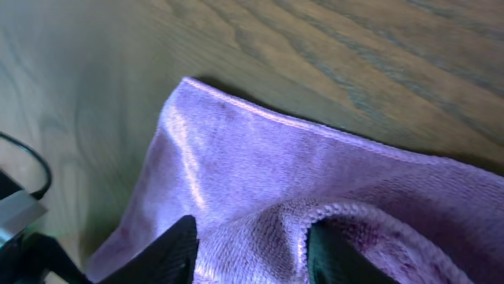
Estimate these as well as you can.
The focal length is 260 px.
### How far must I push the gripper forward so the fingertips line up with the purple cloth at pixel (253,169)?
6.5 cm

### Where does the purple cloth sit laterally compared with the fingertips?
Right by 0.2 cm

